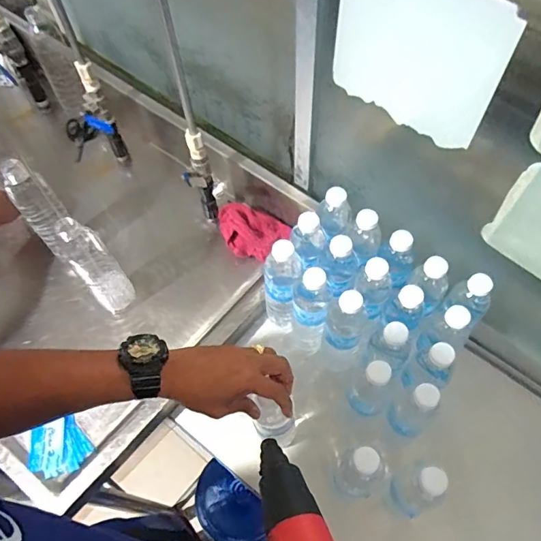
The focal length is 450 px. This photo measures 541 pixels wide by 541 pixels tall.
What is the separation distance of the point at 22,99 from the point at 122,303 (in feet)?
1.91

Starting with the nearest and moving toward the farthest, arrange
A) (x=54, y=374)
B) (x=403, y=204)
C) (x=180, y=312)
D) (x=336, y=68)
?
(x=54, y=374)
(x=336, y=68)
(x=403, y=204)
(x=180, y=312)

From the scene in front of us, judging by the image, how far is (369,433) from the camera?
0.67m

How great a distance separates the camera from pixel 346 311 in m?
0.61

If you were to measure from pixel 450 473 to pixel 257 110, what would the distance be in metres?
0.66

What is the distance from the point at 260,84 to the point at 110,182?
0.38 m

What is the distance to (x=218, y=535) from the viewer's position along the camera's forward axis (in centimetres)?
100.9

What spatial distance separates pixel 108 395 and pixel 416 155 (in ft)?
1.69

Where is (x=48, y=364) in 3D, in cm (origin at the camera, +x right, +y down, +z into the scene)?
(-21.1, 9.3, 43.7)

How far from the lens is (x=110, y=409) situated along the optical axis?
0.70 m

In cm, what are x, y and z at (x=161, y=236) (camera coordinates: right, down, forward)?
(-19.5, -5.5, 85.6)

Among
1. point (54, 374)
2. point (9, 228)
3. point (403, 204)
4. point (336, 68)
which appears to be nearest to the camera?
point (54, 374)

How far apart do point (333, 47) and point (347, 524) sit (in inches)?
25.78

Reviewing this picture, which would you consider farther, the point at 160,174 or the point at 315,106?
the point at 160,174

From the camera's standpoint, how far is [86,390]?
45.3cm

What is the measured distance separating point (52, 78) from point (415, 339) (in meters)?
0.85

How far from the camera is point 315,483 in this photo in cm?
66.5

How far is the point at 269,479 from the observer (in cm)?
50.9

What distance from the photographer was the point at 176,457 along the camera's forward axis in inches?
55.13

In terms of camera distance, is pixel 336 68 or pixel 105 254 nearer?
pixel 336 68

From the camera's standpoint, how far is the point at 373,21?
1.722 ft

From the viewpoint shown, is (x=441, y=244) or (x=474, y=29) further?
(x=441, y=244)

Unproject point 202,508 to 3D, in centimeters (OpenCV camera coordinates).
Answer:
(-16.5, 57.8, 103.5)
